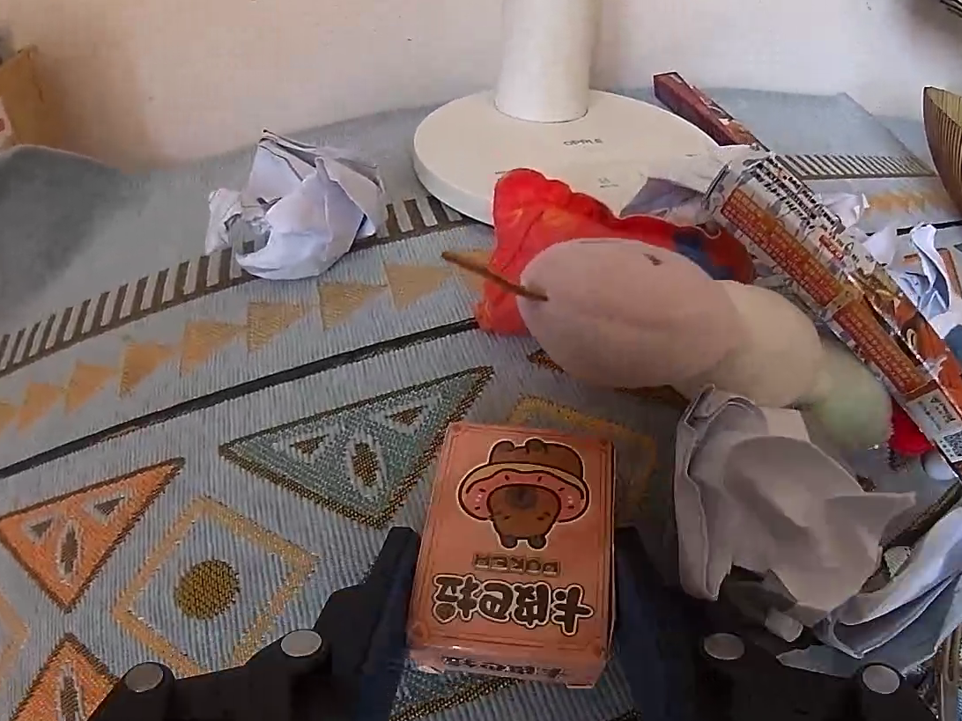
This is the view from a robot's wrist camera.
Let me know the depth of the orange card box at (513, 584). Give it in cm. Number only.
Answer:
10.0
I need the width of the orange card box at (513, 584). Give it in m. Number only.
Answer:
0.038
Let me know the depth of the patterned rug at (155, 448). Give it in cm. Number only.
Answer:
14.2
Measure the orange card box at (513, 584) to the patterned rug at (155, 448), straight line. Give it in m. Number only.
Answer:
0.120
